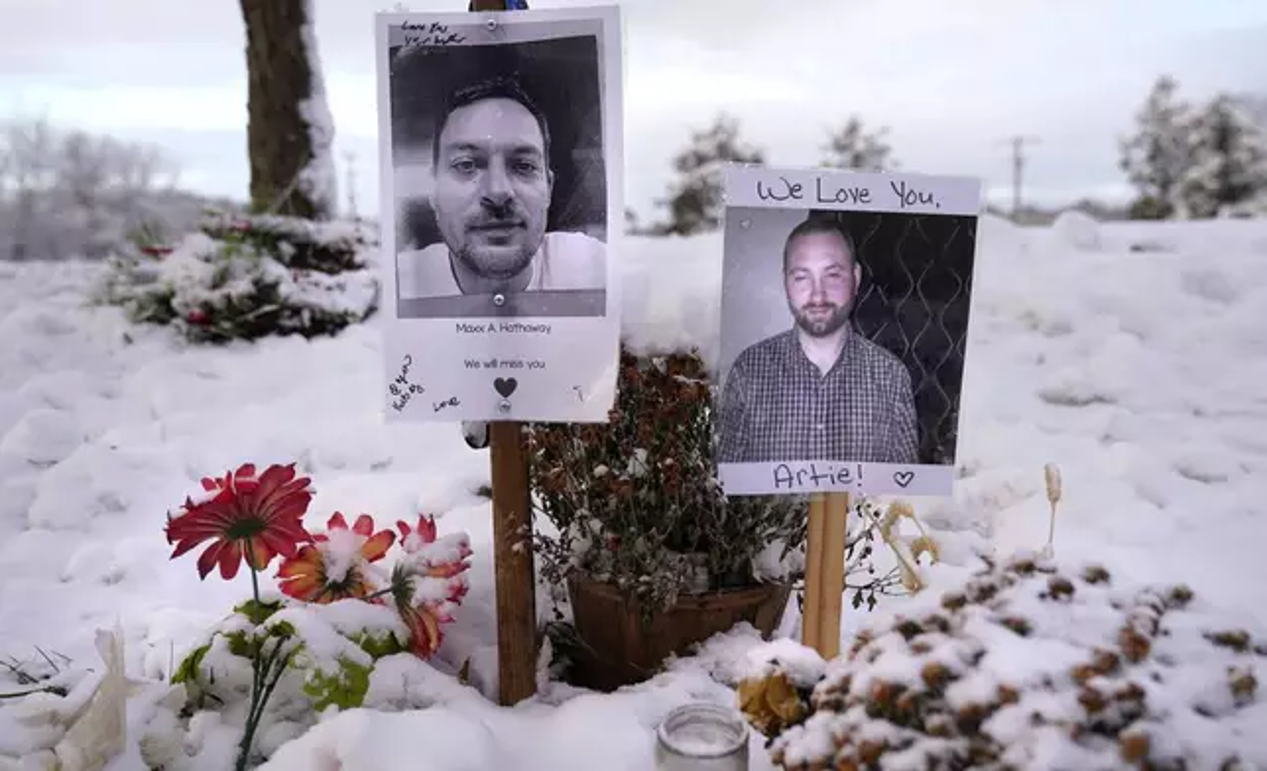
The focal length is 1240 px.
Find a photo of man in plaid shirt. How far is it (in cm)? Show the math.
Location: (817, 372)
Endpoints: (815, 459), (821, 219)
Apparent span = √((821 − 815)² + (459 − 219)²) = 240 px
True span ≈ 20.8 cm
Depth = focal length × true span ÷ apparent span = 1240 × 20.8 ÷ 240 = 107.5 cm
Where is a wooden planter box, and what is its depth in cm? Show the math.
Location: (665, 630)
Endpoints: (581, 644), (785, 602)
Apparent span = √((785 − 581)² + (644 − 602)²) = 208 px
True span ≈ 20.0 cm
Depth = focal length × true span ÷ apparent span = 1240 × 20.0 ÷ 208 = 119.2 cm
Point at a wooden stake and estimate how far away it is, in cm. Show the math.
Location: (514, 565)
Endpoints: (506, 421), (520, 701)
Apparent span = √((520 − 506)² + (701 − 421)²) = 280 px
True span ≈ 25.8 cm
Depth = focal length × true span ÷ apparent span = 1240 × 25.8 ÷ 280 = 114.3 cm
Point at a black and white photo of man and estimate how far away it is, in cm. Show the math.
Location: (502, 172)
Endpoints: (494, 317), (506, 26)
Apparent span = √((506 − 494)² + (317 − 26)²) = 291 px
True span ≈ 25.5 cm
Depth = focal length × true span ÷ apparent span = 1240 × 25.5 ÷ 291 = 108.7 cm
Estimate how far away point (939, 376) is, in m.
1.080
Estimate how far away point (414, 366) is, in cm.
109.9
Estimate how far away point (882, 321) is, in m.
1.076
